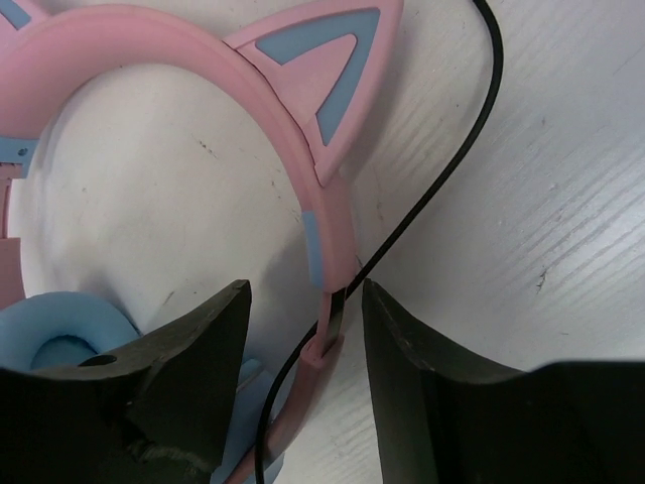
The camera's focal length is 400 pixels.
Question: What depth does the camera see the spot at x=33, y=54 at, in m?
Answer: about 0.142 m

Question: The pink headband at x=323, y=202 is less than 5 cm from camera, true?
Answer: no

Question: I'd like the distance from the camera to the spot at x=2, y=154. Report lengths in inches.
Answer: about 6.5 in

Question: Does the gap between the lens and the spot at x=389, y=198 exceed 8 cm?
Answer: yes

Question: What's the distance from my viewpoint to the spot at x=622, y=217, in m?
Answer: about 0.115 m

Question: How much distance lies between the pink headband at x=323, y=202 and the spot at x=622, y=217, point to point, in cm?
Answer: about 8.8 cm

